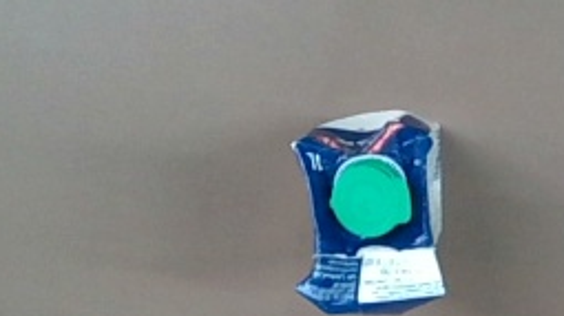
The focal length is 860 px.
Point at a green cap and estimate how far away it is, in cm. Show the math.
Location: (370, 199)
Endpoints: (352, 160), (389, 233)
Span in pixels = √((389 − 352)² + (233 − 160)²) = 82 px
True span ≈ 3.4 cm
Distance = focal length × true span / span in pixels = 860 × 3.4 / 82 = 35.7 cm
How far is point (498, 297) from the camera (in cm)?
56.3
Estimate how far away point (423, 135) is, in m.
0.387
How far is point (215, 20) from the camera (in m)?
0.537
